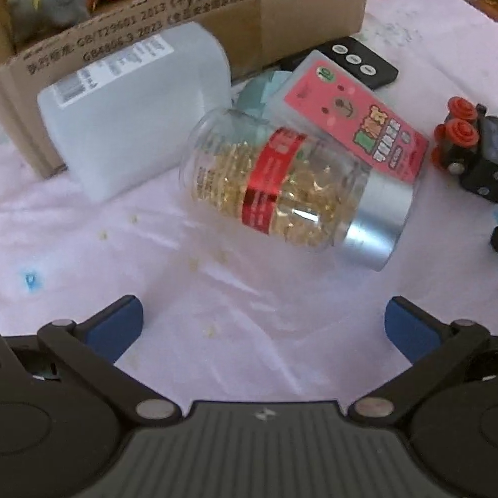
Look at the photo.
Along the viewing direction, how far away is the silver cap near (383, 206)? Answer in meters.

0.135m, roughly.

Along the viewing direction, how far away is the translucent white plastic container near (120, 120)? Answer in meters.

0.143m, roughly.

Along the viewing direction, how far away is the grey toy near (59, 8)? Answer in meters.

0.223m, roughly.

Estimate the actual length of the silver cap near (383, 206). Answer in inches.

It comes to about 1.4in.

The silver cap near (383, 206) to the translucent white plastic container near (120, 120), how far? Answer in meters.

Approximately 0.111m.

